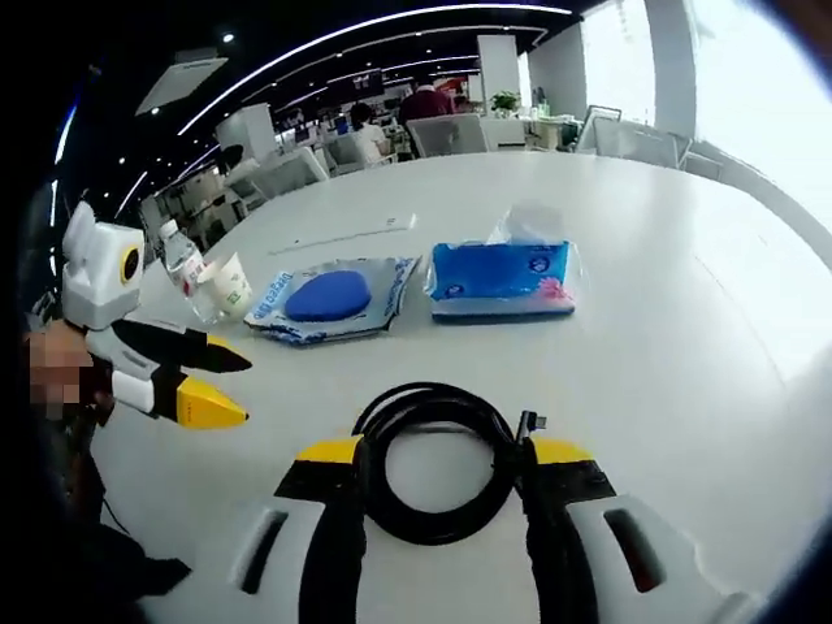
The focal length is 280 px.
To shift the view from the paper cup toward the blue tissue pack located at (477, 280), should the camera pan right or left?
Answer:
right
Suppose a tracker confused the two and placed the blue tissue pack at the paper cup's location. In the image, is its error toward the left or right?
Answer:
left
